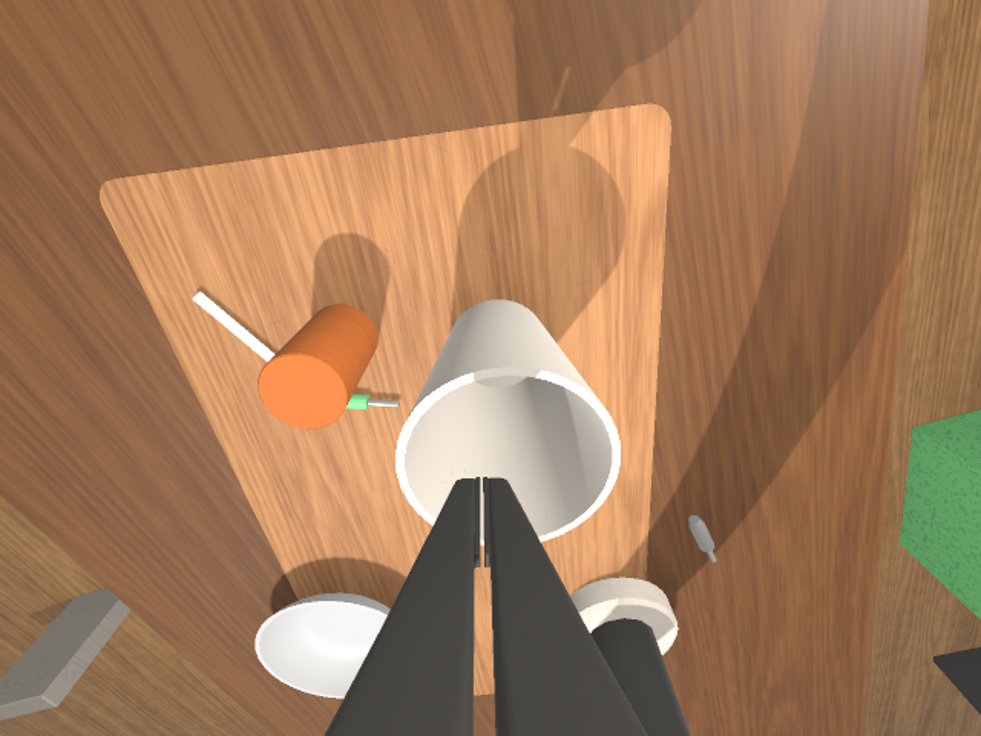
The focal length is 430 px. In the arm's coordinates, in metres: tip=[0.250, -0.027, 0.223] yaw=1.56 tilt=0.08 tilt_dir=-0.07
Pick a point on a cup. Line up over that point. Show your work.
Cup: pixel (509, 423)
Spot straight below the gripper: (481, 323)
Gap right in the picture ≈ 0.014 m
Gap up in the picture ≈ -0.043 m
Picture right, in the arm's axes = (cos(yaw), sin(yaw)) = (cos(1.56), sin(1.56)) = (0.011, 1.000)
Picture up, in the arm's axes = (-sin(yaw), cos(yaw)) = (-1.000, 0.011)
Move = gap right · picture right + gap up · picture up = 0.014 · (0.011, 1.000) + (-0.043) · (-1.000, 0.011) = (0.043, 0.014) m
Goal = tip + move = (0.250, -0.027) + (0.043, 0.014) = (0.293, -0.013) m
Length of the move = √(0.043² + 0.014²) = 0.045 m
Lined up before moving (within 0.02 m)? 0.045 ≥ 0.02, so no
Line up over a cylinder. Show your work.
Cylinder: pixel (319, 367)
Spot straight below the gripper: (481, 323)
Gap right in the picture ≈ -0.065 m
Gap up in the picture ≈ 0.004 m
Picture right, in the arm's axes = (cos(yaw), sin(yaw)) = (cos(1.56), sin(1.56)) = (0.011, 1.000)
Picture up, in the arm's axes = (-sin(yaw), cos(yaw)) = (-1.000, 0.011)
Move = gap right · picture right + gap up · picture up = -0.065 · (0.011, 1.000) + 0.004 · (-1.000, 0.011) = (-0.005, -0.065) m
Goal = tip + move = (0.250, -0.027) + (-0.005, -0.065) = (0.245, -0.092) m
Length of the move = √((-0.005)² + (-0.065)²) = 0.065 m
Lined up before moving (within 0.02 m)? 0.065 ≥ 0.02, so no
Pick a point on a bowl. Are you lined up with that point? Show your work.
Bowl: pixel (321, 641)
Spot straight below the gripper: (481, 323)
Gap right in the picture ≈ -0.133 m
Gap up in the picture ≈ -0.273 m
Picture right, in the arm's axes = (cos(yaw), sin(yaw)) = (cos(1.56), sin(1.56)) = (0.011, 1.000)
Picture up, in the arm's axes = (-sin(yaw), cos(yaw)) = (-1.000, 0.011)
Move = gap right · picture right + gap up · picture up = -0.133 · (0.011, 1.000) + (-0.273) · (-1.000, 0.011) = (0.272, -0.136) m
Goal = tip + move = (0.250, -0.027) + (0.272, -0.136) = (0.522, -0.163) m
Length of the move = √(0.272² + (-0.136)²) = 0.304 m
Lined up (within 0.02 m)? 0.304 ≥ 0.02, so no
